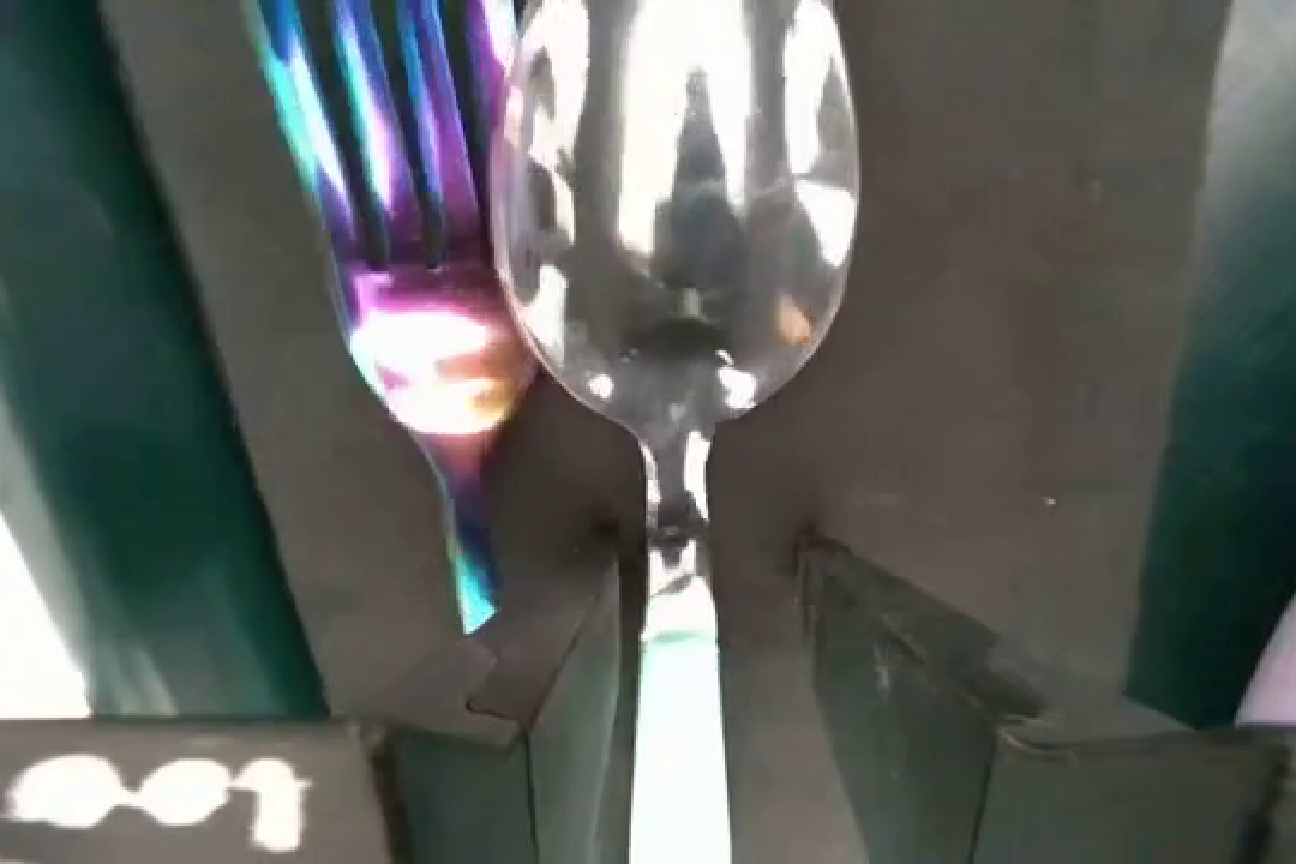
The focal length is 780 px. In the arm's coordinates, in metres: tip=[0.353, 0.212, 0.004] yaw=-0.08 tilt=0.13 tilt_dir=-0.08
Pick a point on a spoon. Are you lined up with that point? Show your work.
Spoon: pixel (675, 193)
Spot straight below the gripper: (715, 574)
Offset right in the image ~ -0.007 m
Offset up in the image ~ 0.052 m
Image right, in the arm's axes = (cos(yaw), sin(yaw)) = (cos(-0.08), sin(-0.08)) = (0.997, -0.080)
Image up, in the arm's axes = (-sin(yaw), cos(yaw)) = (0.080, 0.997)
Move = offset right * image right + offset up * image up = -0.007 * (0.997, -0.080) + 0.052 * (0.080, 0.997) = (-0.003, 0.052) m
Goal = tip + move = (0.353, 0.212) + (-0.003, 0.052) = (0.350, 0.264) m
Distance to move = sqrt((-0.003)**2 + 0.052**2) = 0.052 m
Lined up (within 0.02 m)? 0.052 >= 0.02, so no
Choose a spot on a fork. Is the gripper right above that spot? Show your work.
Fork: pixel (411, 219)
Spot straight below the gripper: (715, 574)
Offset right in the image ~ -0.036 m
Offset up in the image ~ 0.048 m
Image right, in the arm's axes = (cos(yaw), sin(yaw)) = (cos(-0.08), sin(-0.08)) = (0.997, -0.080)
Image up, in the arm's axes = (-sin(yaw), cos(yaw)) = (0.080, 0.997)
Move = offset right * image right + offset up * image up = -0.036 * (0.997, -0.080) + 0.048 * (0.080, 0.997) = (-0.032, 0.051) m
Goal = tip + move = (0.353, 0.212) + (-0.032, 0.051) = (0.321, 0.263) m
Distance to move = sqrt((-0.032)**2 + 0.051**2) = 0.060 m
Lined up (within 0.02 m)? 0.060 >= 0.02, so no
